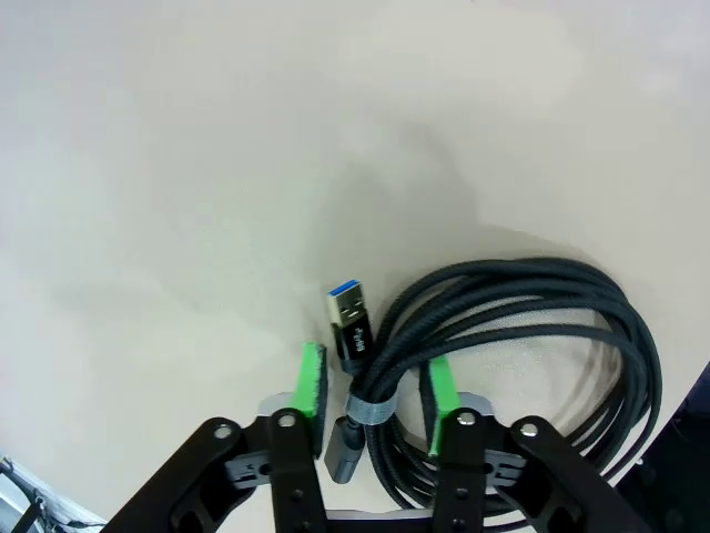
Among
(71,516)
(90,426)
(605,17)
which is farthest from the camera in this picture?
(71,516)

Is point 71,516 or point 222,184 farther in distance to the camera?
point 71,516

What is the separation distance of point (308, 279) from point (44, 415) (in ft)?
0.733

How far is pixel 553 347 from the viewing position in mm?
152

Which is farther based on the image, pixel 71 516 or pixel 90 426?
pixel 71 516

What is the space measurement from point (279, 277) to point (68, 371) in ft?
0.490

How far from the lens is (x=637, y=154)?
121 mm

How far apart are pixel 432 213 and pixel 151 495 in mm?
120

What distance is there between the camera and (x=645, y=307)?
14.2 centimetres

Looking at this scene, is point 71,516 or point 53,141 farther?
point 71,516

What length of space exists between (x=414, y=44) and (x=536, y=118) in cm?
4.8

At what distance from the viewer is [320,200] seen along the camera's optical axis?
0.454ft

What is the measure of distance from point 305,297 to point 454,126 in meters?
0.082

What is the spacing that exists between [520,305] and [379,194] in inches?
2.54

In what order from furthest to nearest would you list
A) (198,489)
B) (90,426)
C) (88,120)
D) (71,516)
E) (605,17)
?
(71,516), (90,426), (88,120), (605,17), (198,489)

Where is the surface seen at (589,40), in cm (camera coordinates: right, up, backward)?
(8.2, 8.3, -10.8)

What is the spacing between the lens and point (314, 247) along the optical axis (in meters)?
0.145

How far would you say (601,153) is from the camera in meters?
0.123

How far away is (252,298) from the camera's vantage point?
6.08 inches

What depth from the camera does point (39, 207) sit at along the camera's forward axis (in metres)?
0.148

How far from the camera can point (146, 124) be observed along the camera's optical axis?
0.434 ft

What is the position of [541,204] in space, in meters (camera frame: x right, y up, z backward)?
(0.066, 0.025, -0.132)

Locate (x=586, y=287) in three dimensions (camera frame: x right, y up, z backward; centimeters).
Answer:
(8.6, -0.4, -13.4)
